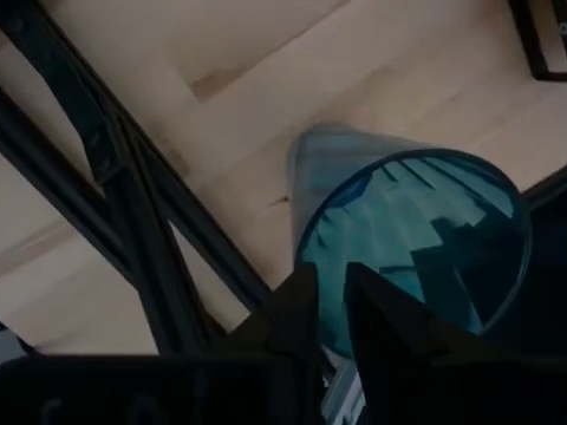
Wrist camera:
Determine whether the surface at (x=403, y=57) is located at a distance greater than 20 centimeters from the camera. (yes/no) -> yes
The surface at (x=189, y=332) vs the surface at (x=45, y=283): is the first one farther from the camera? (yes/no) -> no
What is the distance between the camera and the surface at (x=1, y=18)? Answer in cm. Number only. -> 21.9
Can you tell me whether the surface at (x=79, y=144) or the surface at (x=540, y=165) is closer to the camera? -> surface at (x=79, y=144)
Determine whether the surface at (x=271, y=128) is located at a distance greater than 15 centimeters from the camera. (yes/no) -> yes
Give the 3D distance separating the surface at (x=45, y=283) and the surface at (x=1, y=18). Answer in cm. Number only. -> 19.2
